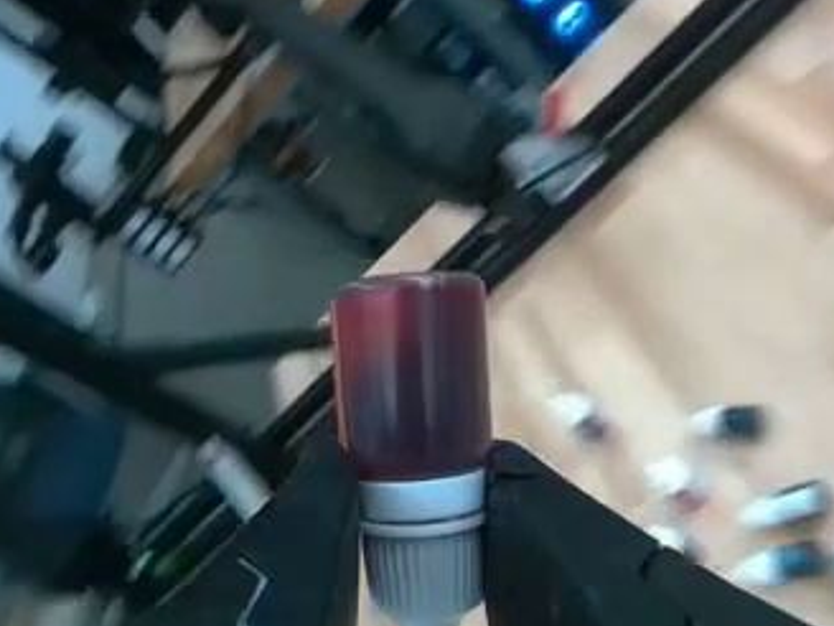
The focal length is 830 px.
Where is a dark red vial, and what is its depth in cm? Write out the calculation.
Pixel: (405, 316)
Endpoints: (407, 277), (417, 477)
Apparent size = √((417 - 407)² + (477 - 277)²) = 200 px
Actual size ≈ 2.3 cm
Depth = focal length × actual size / apparent size = 830 × 2.3 / 200 = 9.5 cm
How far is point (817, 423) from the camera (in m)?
0.492
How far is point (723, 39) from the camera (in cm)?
68.5
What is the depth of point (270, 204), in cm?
197.4
